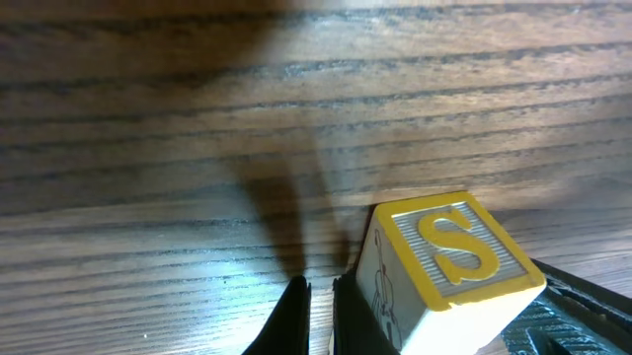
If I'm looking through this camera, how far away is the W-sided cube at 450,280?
I'd say 2.6 in.
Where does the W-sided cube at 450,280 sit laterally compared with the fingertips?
For the W-sided cube at 450,280: 1.1 in right.
